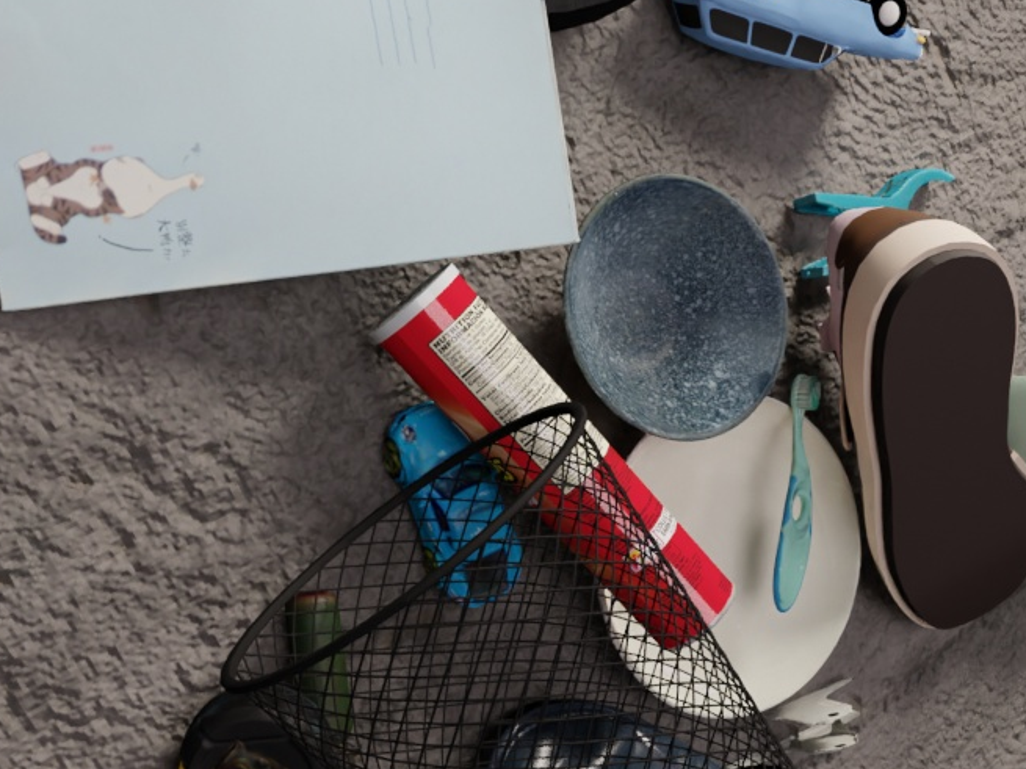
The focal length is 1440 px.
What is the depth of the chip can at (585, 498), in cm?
70.4
